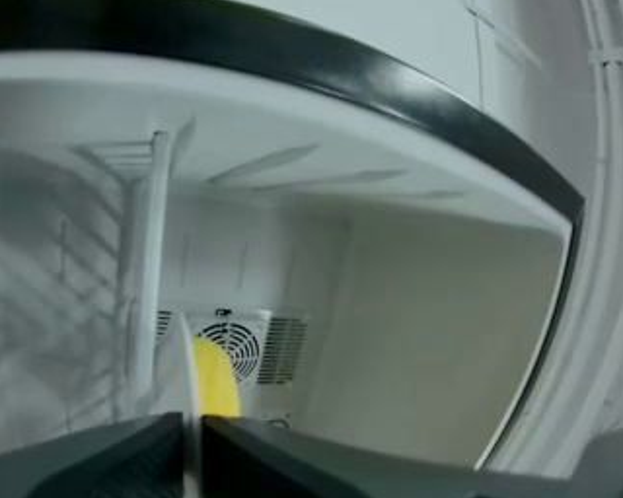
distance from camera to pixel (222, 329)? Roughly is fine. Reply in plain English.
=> Estimated at 11in.
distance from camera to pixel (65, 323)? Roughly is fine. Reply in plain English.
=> Estimated at 8in.
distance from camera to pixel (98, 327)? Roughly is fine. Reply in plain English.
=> Estimated at 9in.
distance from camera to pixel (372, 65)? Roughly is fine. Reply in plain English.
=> Estimated at 3in.
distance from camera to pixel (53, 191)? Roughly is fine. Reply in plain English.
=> Estimated at 7in.
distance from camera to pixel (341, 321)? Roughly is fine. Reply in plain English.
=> Estimated at 14in.
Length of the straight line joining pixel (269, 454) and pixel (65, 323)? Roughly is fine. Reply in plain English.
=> approx 10in
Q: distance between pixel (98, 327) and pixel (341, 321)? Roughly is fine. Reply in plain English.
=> About 11in, straight-line.
